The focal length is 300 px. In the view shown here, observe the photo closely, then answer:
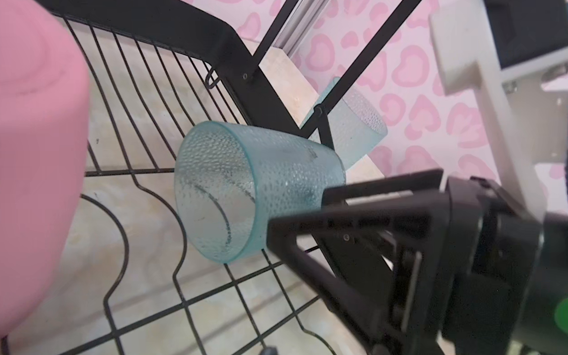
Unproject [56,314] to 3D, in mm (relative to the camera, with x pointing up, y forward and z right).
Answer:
(-63, 162, -110)

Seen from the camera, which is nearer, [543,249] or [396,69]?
[543,249]

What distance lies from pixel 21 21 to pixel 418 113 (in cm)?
59.1

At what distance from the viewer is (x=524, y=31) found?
10.3 cm

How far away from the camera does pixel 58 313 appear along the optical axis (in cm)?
16.3

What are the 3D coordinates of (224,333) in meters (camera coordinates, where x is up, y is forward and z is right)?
(-0.095, 0.200, -0.038)

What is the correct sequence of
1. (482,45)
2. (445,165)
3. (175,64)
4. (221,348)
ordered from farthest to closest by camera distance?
(445,165) > (175,64) > (221,348) > (482,45)

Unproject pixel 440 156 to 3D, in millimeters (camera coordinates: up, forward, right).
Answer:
(39, 565, 309)

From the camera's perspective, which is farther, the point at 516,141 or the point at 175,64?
the point at 175,64

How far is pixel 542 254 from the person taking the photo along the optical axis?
0.103m

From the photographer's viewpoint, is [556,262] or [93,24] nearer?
[556,262]

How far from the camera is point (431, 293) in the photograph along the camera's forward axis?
94mm

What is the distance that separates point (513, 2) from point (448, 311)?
108mm

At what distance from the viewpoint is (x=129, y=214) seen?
8.47 inches

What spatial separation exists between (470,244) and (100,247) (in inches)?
7.71

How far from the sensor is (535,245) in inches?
3.28

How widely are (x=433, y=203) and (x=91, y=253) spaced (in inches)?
7.31

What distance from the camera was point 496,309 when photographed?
8.9 centimetres

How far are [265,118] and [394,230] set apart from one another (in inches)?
8.55

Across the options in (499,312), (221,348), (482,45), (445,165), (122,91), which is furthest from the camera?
(445,165)

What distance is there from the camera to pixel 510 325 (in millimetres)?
88

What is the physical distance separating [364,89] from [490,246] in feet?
1.881

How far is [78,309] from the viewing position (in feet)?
0.550
